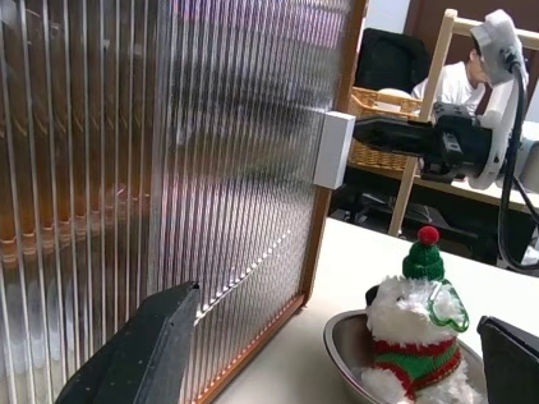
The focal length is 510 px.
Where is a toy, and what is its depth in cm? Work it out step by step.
Position in the image: (417, 313)
Opposite edges: (372, 335), (467, 318)
Apparent span = √((467 - 372)² + (335 - 318)²) = 97 px
Physical span ≈ 6.9 cm
Distance from the camera = focal length · physical span / apparent span = 510 · 6.9 / 97 = 36.3 cm
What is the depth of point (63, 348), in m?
0.181
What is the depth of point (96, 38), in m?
0.150
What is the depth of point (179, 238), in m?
0.231
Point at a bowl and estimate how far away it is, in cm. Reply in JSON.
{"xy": [349, 341], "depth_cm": 39.7}
